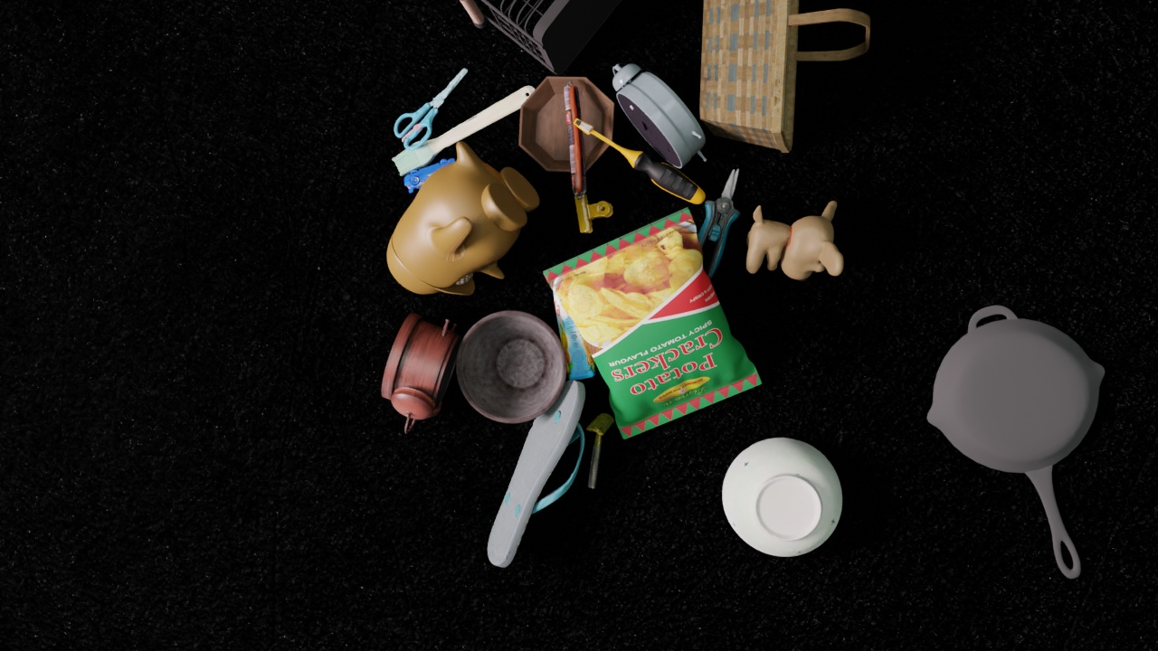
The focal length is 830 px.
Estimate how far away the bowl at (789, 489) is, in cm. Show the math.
Edge pixels: (721, 497), (842, 497)
Real size parallel to the image plane ~ 15.4 cm
Size in the image = 842 - 721 = 121 px
Distance from the camera = focal length * real size / size in the image = 830 * 15.4 / 121 = 105.6 cm
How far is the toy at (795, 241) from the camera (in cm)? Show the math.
Edge pixels: (745, 260), (844, 260)
Real size parallel to the image plane ~ 12.3 cm
Size in the image = 844 - 745 = 99 px
Distance from the camera = focal length * real size / size in the image = 830 * 12.3 / 99 = 103.1 cm
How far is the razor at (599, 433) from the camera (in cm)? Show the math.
Edge pixels: (609, 414), (588, 488)
Real size parallel to the image plane ~ 10.2 cm
Size in the image = sqrt((609 - 588)**2 + (488 - 414)**2) = 77 px
Distance from the camera = focal length * real size / size in the image = 830 * 10.2 / 77 = 109.9 cm
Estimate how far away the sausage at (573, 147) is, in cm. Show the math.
Edge pixels: (569, 83), (580, 196)
Real size parallel to the image plane ~ 14.8 cm
Size in the image = sqrt((580 - 569)**2 + (196 - 83)**2) = 114 px
Distance from the camera = focal length * real size / size in the image = 830 * 14.8 / 114 = 107.8 cm
